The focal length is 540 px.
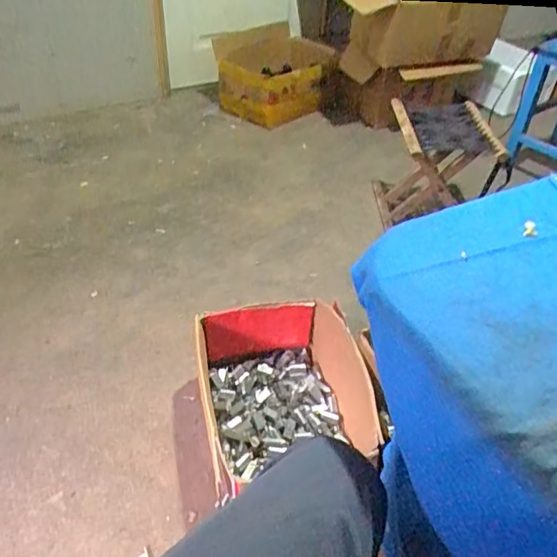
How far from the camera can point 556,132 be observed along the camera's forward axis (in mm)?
2156

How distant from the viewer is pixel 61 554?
0.905 m

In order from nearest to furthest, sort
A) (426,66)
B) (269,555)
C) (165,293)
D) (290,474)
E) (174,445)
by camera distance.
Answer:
(269,555)
(290,474)
(174,445)
(165,293)
(426,66)

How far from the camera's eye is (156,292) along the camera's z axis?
1.401 meters

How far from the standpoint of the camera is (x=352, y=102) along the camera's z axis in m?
2.160

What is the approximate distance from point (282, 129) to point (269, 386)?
1525mm

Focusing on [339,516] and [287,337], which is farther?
[287,337]

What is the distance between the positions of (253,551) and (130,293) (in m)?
1.089

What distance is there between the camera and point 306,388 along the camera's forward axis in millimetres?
1112

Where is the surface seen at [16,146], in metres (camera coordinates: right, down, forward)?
(-1.014, -0.509, 2.075)

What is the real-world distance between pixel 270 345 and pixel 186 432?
0.249 meters

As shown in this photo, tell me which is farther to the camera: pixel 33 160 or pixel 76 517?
pixel 33 160

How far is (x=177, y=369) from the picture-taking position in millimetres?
1219

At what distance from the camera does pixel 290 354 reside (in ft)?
3.856

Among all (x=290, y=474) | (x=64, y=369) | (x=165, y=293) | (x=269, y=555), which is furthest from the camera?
(x=165, y=293)

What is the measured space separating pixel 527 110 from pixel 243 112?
3.604 feet

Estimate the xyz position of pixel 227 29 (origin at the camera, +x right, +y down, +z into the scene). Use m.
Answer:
(-0.204, -1.005, 2.167)

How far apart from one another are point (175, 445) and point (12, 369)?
1.469 ft

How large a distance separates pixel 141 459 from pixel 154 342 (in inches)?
12.86

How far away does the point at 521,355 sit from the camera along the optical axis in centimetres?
43.3

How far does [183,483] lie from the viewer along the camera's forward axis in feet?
3.486

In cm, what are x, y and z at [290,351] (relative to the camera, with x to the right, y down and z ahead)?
(2.6, 16.1, 117.5)

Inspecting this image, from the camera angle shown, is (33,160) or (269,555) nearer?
(269,555)
